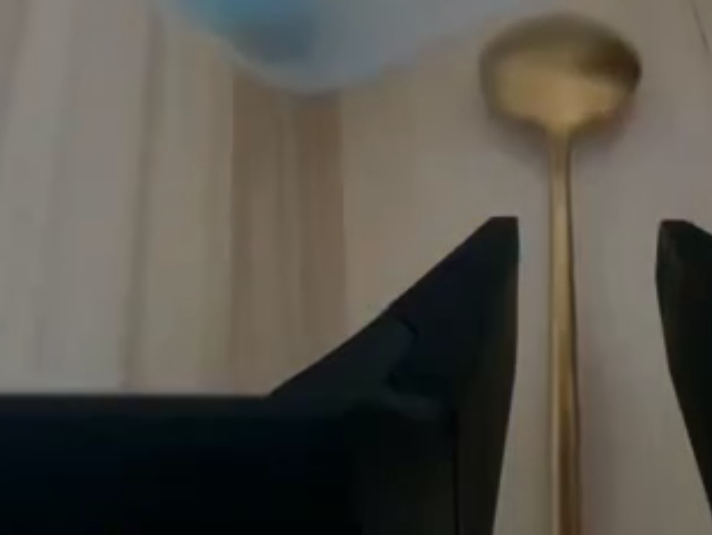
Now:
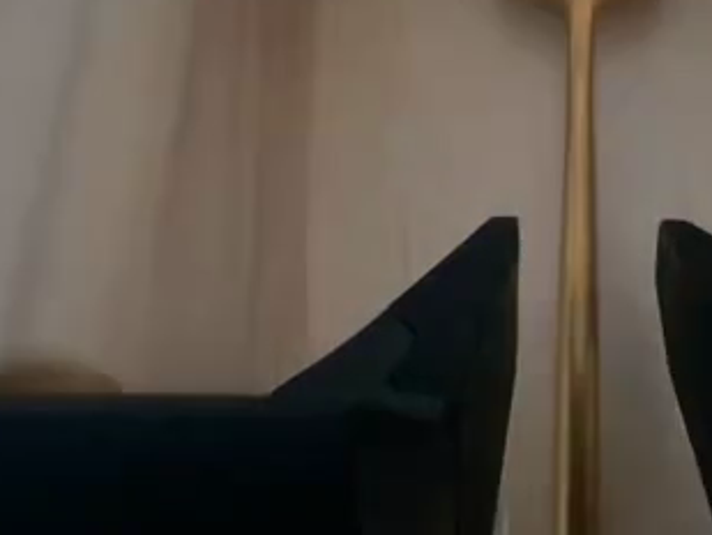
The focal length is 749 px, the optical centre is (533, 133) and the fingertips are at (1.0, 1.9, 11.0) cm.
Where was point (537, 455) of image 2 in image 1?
[531, 494]
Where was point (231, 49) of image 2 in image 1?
[272, 180]
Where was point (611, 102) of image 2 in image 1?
[585, 207]
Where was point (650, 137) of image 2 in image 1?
[618, 235]
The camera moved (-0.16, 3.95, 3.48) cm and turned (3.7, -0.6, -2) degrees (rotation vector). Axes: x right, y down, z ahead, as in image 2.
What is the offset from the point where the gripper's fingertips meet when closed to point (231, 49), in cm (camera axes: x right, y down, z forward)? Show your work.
Match in image 1: (272, 180)
Lens distortion: small
With the camera's turn undone = (272, 180) rotated by (-3.7, 0.6, 2) degrees = (277, 220)
Disparity in y = 220 − 49 = 171 px
Pixels from centre = 220 − 133 = 87 px
Depth = (focal length × move down − pixels from centre × move ahead) / disparity = (749 × 3.95 − 87 × 3.48) / 171 = (2958.55 − 302.76) / 171 = 2655.79 / 171 = 15.5 cm
Right of the camera = (x − centre x) × depth / focal length = (231 − 533) × 15.5 / 749 = -6.2 cm
Down from the camera = (y − centre y) × depth / focal length = (49 − 133) × 15.5 / 749 = -1.7 cm
From the fingertips = (right, down, depth) − fingertips = (-6.2, -1.7, 15.5) − (1.0, 1.9, 11.0) = (-7.2, -3.6, 4.5) cm
Would the fingertips close on that exact spot? no
